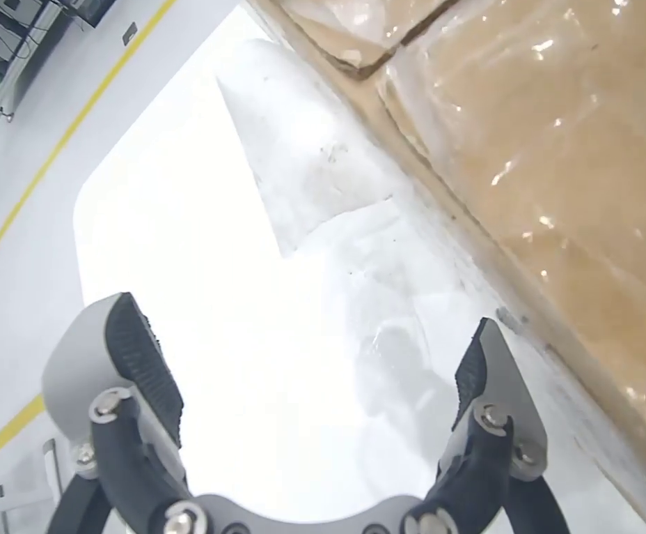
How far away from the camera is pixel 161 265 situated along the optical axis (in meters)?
0.353

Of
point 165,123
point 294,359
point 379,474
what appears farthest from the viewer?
point 165,123

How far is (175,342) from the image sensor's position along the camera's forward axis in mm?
316

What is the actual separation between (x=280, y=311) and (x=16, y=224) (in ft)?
9.300

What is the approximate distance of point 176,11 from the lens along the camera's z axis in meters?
1.762

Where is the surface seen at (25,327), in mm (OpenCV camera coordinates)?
(-1750, 340, 1791)

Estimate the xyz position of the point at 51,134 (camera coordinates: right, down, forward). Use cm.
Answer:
(-182.1, -89.7, 218.3)

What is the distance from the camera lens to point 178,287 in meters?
0.331

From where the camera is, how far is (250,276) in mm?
291

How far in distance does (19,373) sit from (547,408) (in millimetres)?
2483

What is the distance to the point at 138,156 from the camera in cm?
42.0

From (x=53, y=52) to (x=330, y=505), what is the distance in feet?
12.040

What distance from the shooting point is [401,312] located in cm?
22.3

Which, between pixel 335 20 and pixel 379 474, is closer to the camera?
pixel 335 20

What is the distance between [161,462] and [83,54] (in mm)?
3066

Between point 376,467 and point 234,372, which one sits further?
point 234,372

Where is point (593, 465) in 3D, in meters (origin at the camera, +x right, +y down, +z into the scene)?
(0.138, 0.099, 0.155)

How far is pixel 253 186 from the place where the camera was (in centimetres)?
31.5

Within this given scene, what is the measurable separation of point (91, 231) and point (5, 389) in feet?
7.293

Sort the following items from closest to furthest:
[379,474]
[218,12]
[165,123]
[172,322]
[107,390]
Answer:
[107,390] < [379,474] < [172,322] < [165,123] < [218,12]

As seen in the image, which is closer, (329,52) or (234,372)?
(329,52)

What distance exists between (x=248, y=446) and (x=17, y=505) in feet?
6.028

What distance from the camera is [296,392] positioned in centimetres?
24.2
